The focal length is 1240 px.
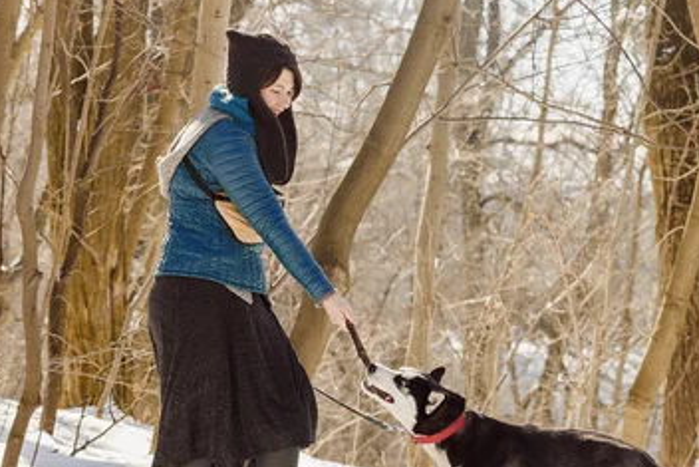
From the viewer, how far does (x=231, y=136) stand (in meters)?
4.57

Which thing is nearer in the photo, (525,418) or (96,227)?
(96,227)

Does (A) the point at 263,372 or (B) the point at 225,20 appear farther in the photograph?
(B) the point at 225,20

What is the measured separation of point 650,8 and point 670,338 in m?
3.45

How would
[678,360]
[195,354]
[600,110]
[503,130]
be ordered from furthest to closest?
[503,130] → [600,110] → [678,360] → [195,354]

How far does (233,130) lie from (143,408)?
7470mm

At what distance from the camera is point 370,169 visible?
6576mm

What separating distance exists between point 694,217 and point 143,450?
3981 millimetres

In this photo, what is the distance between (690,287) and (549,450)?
3.74 m

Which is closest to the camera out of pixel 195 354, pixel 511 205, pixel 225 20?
pixel 195 354

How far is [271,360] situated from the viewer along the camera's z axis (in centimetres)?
468

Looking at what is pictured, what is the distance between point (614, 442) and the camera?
4918mm

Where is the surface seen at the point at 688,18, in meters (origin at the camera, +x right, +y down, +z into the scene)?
(2.80, -1.78, 10.17)

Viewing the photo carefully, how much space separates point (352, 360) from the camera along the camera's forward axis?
63.7ft

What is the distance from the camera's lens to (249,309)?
4.67 m

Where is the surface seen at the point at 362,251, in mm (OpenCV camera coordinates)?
(258, 355, 24548)

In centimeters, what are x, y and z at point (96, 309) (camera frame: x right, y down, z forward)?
(-208, 62, 1032)

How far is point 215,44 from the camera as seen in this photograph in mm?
6902

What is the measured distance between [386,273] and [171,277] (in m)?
21.4

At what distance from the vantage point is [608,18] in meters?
11.3

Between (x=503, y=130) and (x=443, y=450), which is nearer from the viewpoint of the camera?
(x=443, y=450)

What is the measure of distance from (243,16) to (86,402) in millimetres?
4700

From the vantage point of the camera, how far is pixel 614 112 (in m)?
13.8
